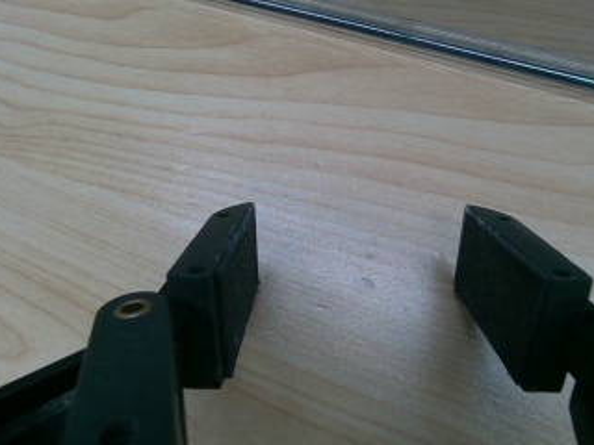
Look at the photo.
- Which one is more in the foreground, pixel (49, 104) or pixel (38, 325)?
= pixel (38, 325)
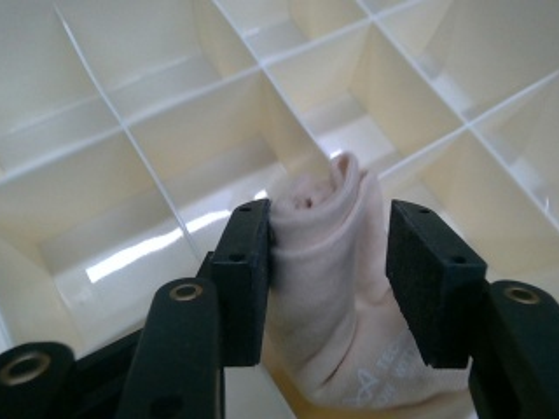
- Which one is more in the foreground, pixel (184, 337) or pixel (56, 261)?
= pixel (184, 337)
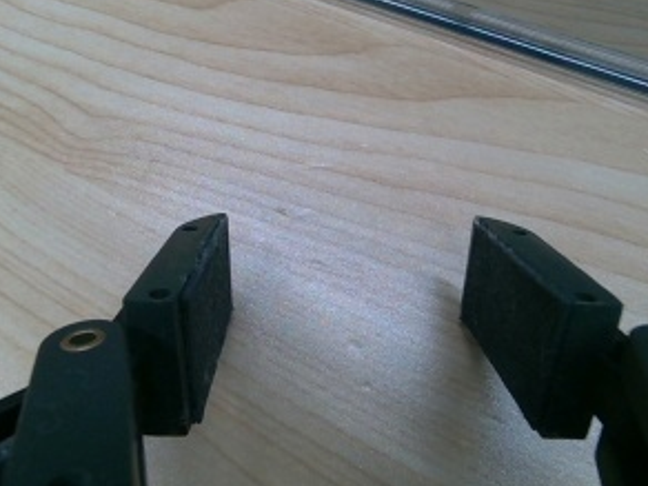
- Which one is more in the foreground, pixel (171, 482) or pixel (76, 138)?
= pixel (171, 482)
